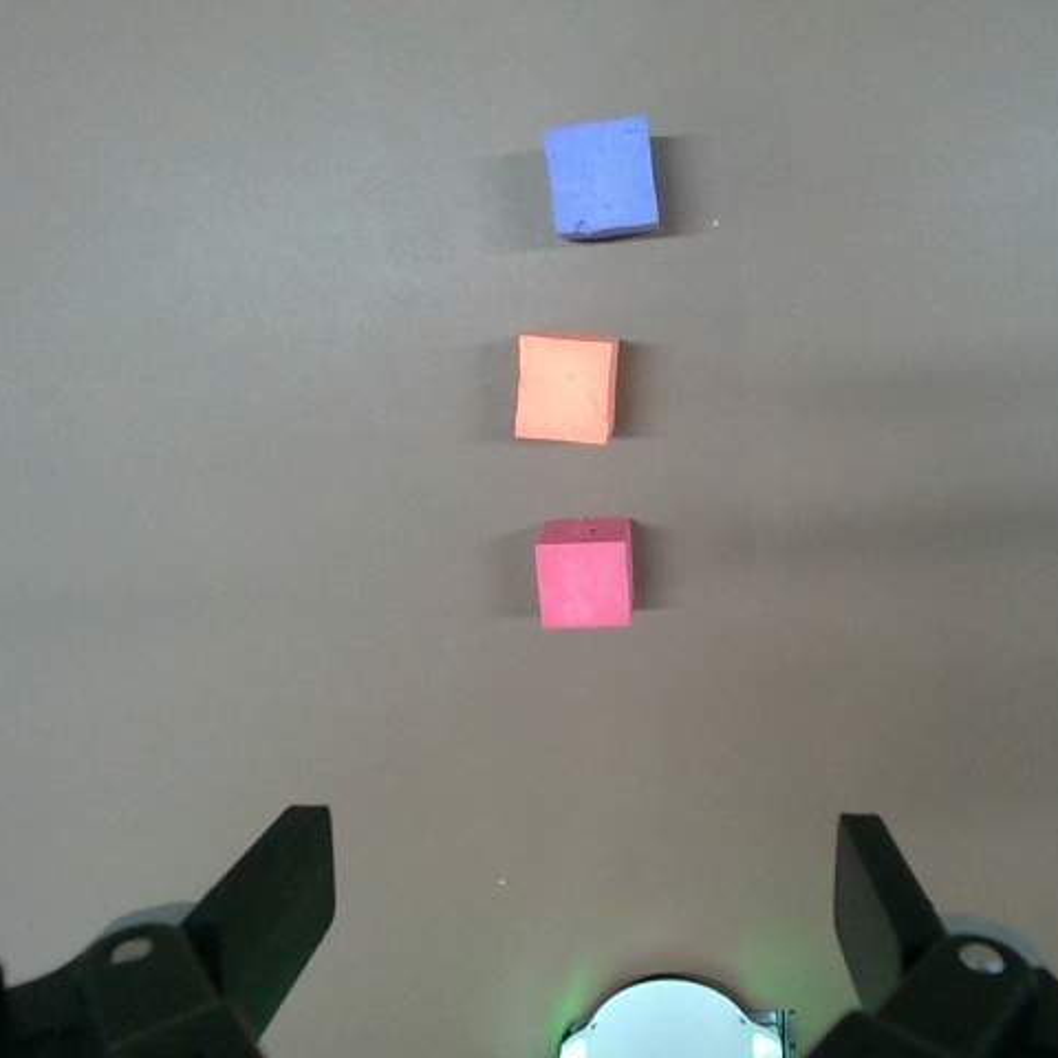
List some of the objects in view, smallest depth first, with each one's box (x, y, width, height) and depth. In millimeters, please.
1. blue cube: [544, 117, 115, 123], 498 mm
2. orange cube: [514, 333, 105, 112], 531 mm
3. pink cube: [536, 518, 97, 110], 562 mm

